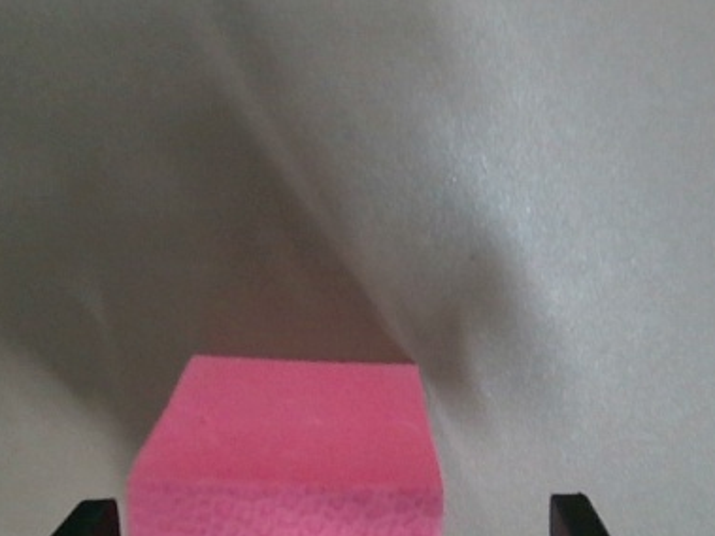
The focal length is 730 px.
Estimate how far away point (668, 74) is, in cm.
17.7
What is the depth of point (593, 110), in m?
0.178
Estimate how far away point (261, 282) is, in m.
0.184
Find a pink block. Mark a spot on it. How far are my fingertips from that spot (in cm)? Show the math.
Where the fingertips would meet: pixel (337, 506), depth ~ 16.4 cm
Pink block: pixel (287, 493), depth ~ 13.3 cm
Forward = object depth - fingertip depth = 13.3 - 16.4 = -3.1 cm
Right of the fingertips ~ -0.7 cm
Down from the fingertips ~ -1.4 cm
Straight-line distance = sqrt(forward**2 + right**2 + down**2) = sqrt((-3.1)**2 + (-0.7)**2 + (-1.4)**2) = 3.5 cm
